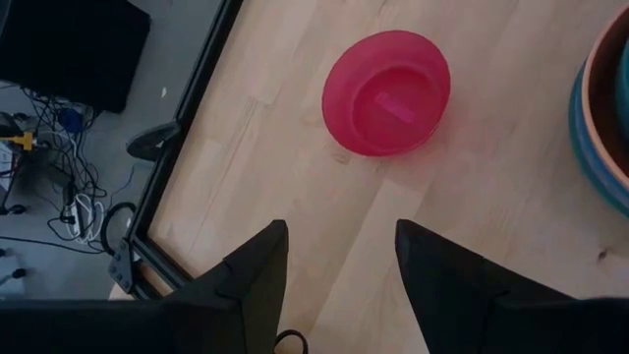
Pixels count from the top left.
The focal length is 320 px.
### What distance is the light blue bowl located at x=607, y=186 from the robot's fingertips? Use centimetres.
16.6 cm

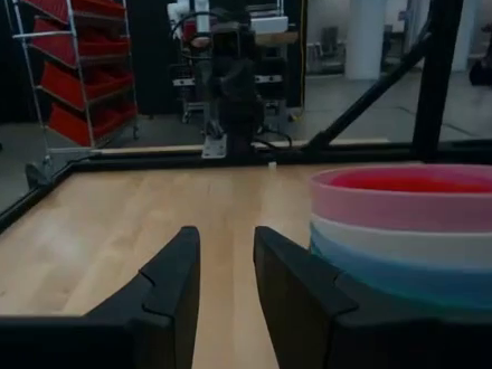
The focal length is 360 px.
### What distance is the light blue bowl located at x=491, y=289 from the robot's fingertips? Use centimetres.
16.2 cm

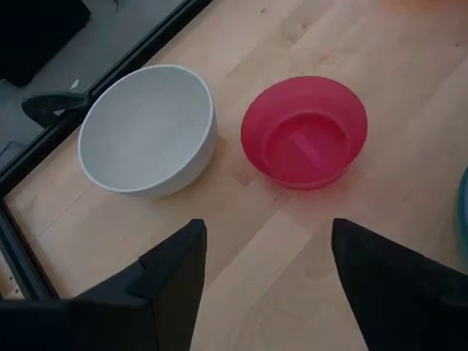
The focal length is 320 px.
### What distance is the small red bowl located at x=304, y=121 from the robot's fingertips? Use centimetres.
25.7 cm

